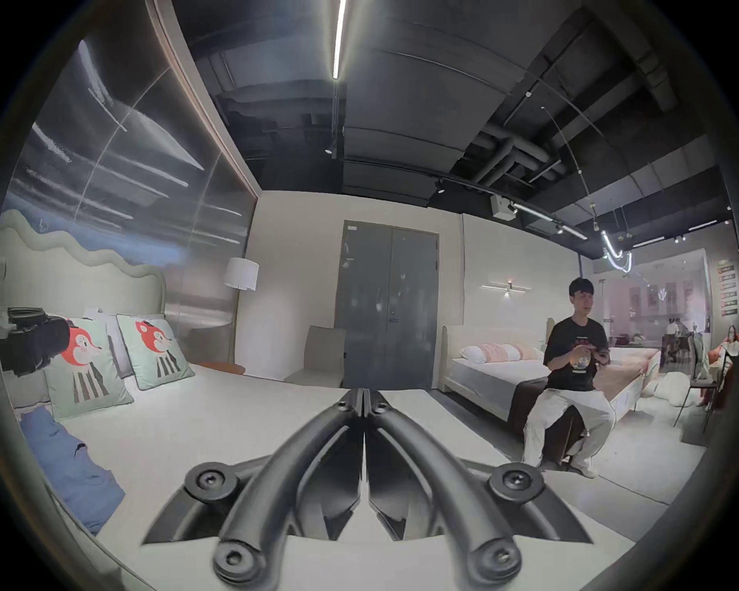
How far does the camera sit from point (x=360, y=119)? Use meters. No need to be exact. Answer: Approximately 1.66 m
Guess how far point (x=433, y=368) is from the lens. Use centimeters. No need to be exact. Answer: Approximately 299 cm
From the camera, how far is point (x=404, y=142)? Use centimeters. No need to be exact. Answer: Approximately 193 cm
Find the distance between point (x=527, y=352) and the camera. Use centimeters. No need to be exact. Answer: Approximately 257 cm
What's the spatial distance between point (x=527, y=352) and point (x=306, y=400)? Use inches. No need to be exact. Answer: Approximately 120 in
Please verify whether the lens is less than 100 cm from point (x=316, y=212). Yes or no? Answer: No
